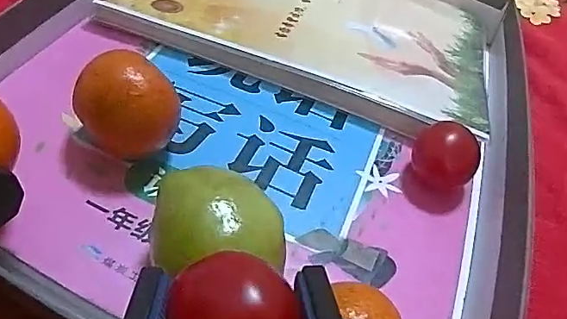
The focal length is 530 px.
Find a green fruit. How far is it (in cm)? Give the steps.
Position in the image: (210, 209)
Endpoints: (153, 222), (281, 217)
Size in the image = √((281 - 153)² + (222 - 217)²) = 128 px
Actual size ≈ 3.6 cm
Distance = focal length · actual size / size in the image = 530 · 3.6 / 128 = 14.9 cm
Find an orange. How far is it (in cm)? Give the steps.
Position in the image: (124, 96)
Endpoints: (85, 65), (165, 145)
Size in the image = √((165 - 85)² + (145 - 65)²) = 113 px
Actual size ≈ 4.1 cm
Distance = focal length · actual size / size in the image = 530 · 4.1 / 113 = 19.2 cm
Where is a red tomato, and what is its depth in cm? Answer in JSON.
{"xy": [230, 315], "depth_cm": 10.1}
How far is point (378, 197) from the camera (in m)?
0.206
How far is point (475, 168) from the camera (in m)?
0.201
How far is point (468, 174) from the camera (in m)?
0.200
